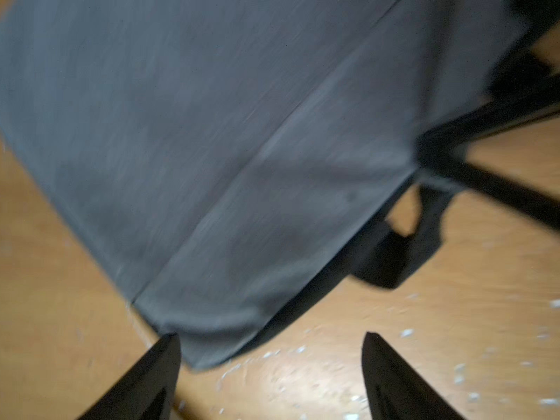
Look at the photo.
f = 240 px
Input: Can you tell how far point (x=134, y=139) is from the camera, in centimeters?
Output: 16.7 centimeters.
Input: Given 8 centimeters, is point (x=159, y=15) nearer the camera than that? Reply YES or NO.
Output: NO.
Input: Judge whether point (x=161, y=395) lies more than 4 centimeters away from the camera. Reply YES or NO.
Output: YES.
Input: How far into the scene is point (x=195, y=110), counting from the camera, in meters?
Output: 0.162 meters.
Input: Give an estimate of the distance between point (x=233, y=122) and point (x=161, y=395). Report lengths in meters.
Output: 0.142 meters.
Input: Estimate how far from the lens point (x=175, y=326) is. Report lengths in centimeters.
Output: 17.6 centimeters.
